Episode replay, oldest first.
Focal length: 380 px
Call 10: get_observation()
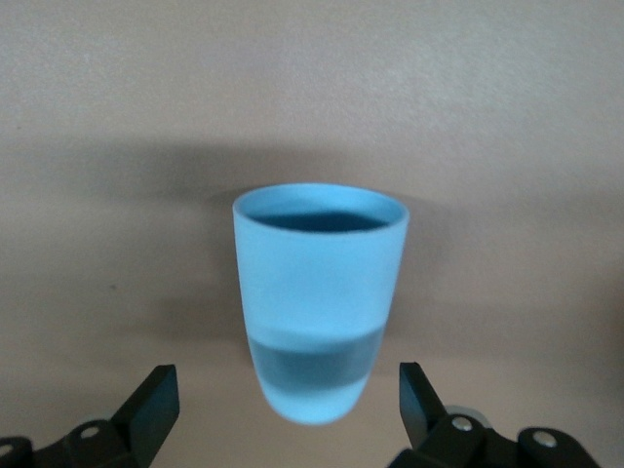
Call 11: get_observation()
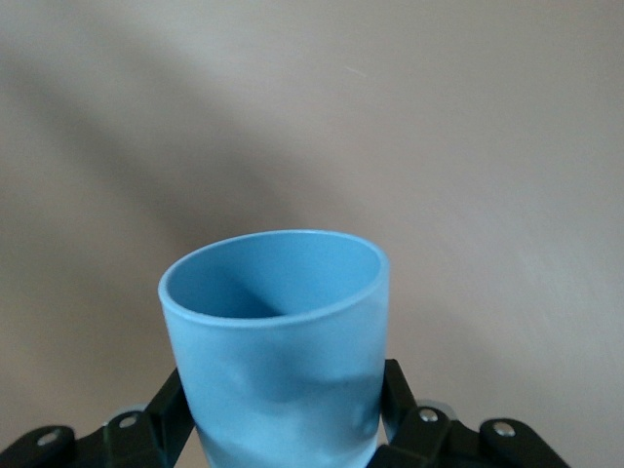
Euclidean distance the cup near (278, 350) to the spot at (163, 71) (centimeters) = 33
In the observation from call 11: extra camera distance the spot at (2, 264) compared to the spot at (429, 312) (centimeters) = 7
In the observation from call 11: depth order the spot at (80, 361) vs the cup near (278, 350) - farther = spot at (80, 361)
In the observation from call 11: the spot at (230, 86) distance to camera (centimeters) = 34
